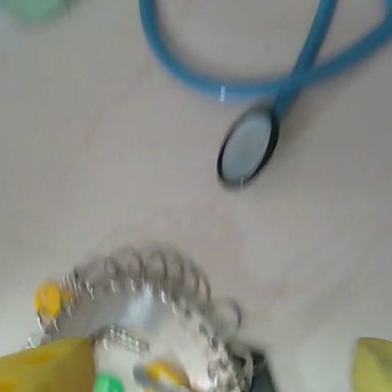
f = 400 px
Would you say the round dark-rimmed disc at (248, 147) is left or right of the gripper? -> Right.
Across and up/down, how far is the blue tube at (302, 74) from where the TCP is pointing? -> 1.6 inches right and 1.8 inches up.
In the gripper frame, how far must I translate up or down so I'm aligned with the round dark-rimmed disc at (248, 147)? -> 0.3 inches up.
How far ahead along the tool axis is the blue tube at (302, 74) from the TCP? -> 5.8 inches.
